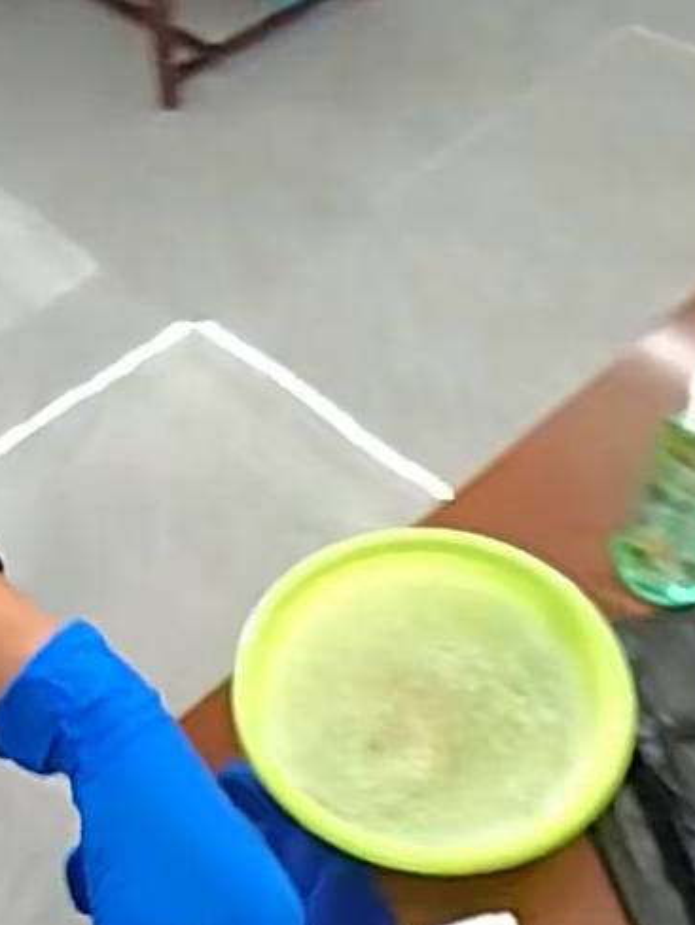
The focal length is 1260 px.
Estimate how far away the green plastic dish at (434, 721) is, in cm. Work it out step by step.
Endpoints: (231, 701), (637, 701)
Actual size ~ 35.2 cm
Size in pixels = 637 - 231 = 406 px
Depth = focal length * actual size / size in pixels = 1260 * 35.2 / 406 = 109.2 cm
